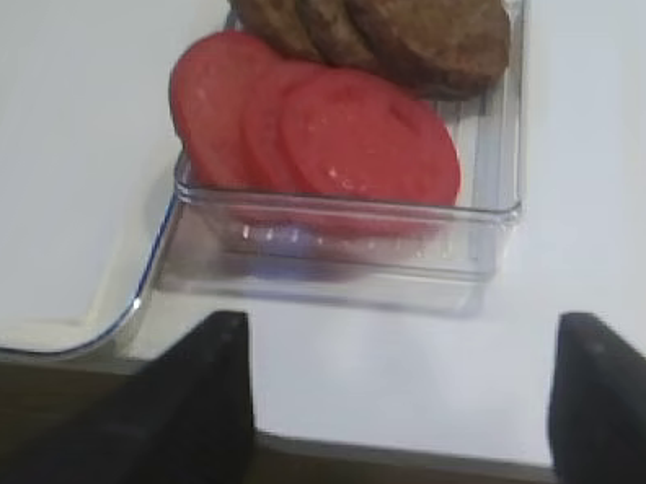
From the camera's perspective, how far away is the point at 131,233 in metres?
0.357

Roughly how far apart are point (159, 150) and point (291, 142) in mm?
91

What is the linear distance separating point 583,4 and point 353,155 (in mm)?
180

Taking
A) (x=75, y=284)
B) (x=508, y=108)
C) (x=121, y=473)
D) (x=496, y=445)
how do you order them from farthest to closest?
(x=508, y=108)
(x=75, y=284)
(x=496, y=445)
(x=121, y=473)

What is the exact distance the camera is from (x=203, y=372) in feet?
0.323

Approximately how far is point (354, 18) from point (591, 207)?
5.35 inches

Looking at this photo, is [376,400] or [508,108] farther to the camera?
[508,108]

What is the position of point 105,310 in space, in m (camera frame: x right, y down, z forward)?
(-0.088, 0.027, 0.337)

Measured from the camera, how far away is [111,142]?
0.387 m

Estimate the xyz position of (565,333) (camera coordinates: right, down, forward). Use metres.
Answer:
(0.035, 0.013, 0.112)

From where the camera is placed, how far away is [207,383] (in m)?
0.099

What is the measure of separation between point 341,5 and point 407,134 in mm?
68

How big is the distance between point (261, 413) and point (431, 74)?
16.4 centimetres

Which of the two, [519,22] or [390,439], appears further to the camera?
[519,22]

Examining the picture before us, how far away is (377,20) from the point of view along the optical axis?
349 mm

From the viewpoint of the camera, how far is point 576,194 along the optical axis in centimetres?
34.7

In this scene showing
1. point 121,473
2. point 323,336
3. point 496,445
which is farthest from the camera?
point 323,336

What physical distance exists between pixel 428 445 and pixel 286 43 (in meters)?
0.183

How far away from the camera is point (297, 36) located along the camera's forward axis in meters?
0.357

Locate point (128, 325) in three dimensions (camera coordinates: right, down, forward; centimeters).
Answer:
(-7.3, 3.1, 31.5)

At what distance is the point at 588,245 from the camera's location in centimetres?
33.2

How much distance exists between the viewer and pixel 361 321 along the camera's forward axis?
32.4 centimetres
